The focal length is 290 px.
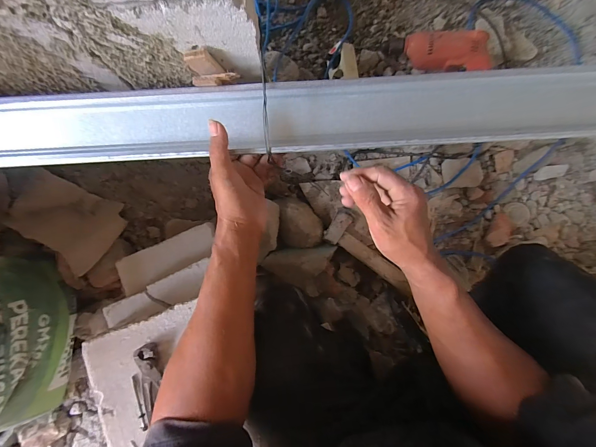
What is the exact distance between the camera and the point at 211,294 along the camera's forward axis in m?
0.295

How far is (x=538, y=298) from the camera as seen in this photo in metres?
0.345

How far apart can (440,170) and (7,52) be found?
0.739 m

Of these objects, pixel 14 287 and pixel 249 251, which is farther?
pixel 14 287

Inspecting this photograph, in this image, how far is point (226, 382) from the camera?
0.872 feet

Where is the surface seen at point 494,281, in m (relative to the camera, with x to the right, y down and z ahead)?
(0.272, 0.080, 0.401)

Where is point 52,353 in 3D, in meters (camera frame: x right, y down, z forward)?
(-0.455, 0.240, 0.537)

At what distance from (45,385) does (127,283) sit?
0.767 feet

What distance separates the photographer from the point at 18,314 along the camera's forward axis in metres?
0.477

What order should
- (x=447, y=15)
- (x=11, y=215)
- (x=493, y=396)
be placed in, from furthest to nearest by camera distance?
(x=447, y=15) → (x=11, y=215) → (x=493, y=396)

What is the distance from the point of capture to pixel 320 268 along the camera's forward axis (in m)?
0.617

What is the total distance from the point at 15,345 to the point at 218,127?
522 mm

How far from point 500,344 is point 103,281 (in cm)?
71.3

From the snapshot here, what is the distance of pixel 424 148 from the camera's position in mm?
664

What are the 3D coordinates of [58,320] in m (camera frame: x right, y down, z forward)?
(-0.442, 0.179, 0.535)

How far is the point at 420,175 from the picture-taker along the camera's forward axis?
2.252 feet

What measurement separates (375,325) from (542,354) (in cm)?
35.0

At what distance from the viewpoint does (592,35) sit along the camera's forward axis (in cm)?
67.5

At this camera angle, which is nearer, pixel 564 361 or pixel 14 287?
pixel 564 361

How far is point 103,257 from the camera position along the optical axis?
24.36 inches

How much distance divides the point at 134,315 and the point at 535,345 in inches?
22.83

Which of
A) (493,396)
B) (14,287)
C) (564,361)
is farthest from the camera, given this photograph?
(14,287)

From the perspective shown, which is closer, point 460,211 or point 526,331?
point 526,331
